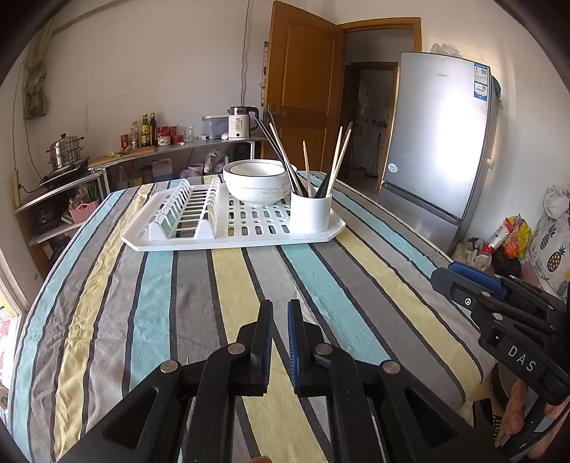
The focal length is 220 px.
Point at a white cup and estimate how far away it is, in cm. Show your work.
Position in the image: (309, 213)
Opposite edges: (290, 211), (329, 216)
Size in the image = √((329 - 290)² + (216 - 211)²) = 39 px
Real size ≈ 6.4 cm
Distance from the camera = focal length × real size / size in the image = 220 × 6.4 / 39 = 36.1 cm
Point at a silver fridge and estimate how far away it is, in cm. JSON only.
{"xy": [456, 161], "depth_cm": 67.4}
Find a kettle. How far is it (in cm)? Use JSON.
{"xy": [238, 123], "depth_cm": 124.2}
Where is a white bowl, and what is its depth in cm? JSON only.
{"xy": [258, 182], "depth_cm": 37.9}
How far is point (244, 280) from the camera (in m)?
0.269
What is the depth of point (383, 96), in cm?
261.7
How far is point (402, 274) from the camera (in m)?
0.299
